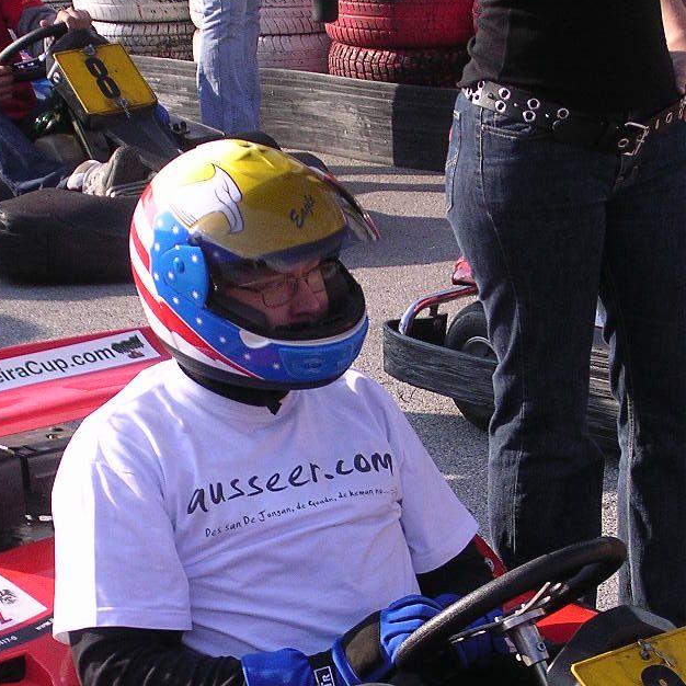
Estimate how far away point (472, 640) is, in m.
4.113
